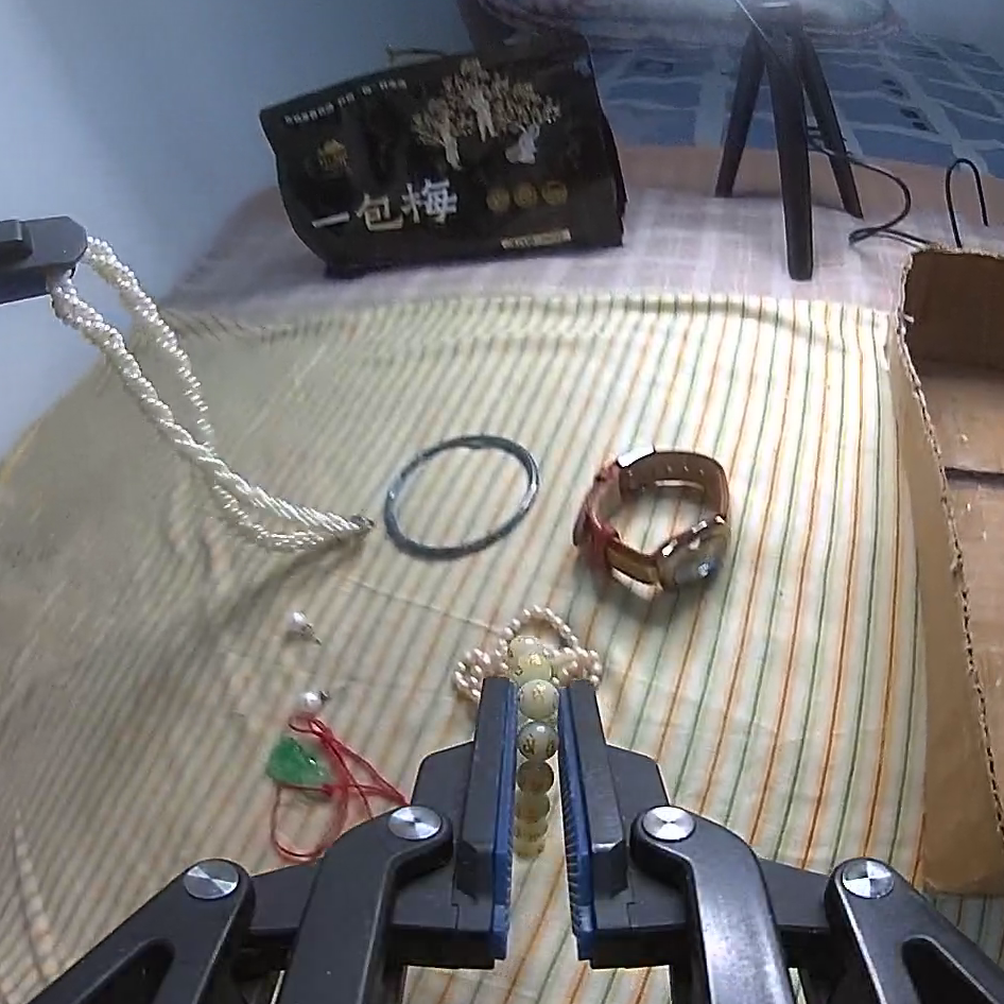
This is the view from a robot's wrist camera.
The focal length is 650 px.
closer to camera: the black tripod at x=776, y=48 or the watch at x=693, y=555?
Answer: watch
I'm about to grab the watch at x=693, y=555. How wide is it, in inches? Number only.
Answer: 2.2
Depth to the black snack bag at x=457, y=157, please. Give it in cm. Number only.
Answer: 38.5
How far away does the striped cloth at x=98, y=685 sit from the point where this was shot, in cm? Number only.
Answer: 26.7
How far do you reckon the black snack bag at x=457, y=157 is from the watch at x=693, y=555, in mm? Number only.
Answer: 317
